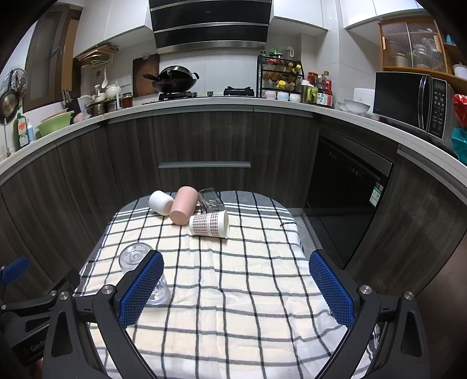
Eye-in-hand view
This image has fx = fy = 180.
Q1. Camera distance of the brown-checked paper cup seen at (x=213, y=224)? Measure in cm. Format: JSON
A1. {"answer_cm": 43.3}

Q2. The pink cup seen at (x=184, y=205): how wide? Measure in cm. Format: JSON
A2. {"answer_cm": 6.6}

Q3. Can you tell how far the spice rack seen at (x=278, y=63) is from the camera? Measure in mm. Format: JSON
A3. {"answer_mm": 1041}

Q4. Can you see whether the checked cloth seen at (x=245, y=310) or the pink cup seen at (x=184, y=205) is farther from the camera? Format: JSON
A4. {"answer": "pink cup"}

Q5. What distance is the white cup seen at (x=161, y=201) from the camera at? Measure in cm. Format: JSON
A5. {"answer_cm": 50.9}

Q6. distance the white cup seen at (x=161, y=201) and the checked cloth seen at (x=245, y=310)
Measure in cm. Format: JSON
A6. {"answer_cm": 38.2}

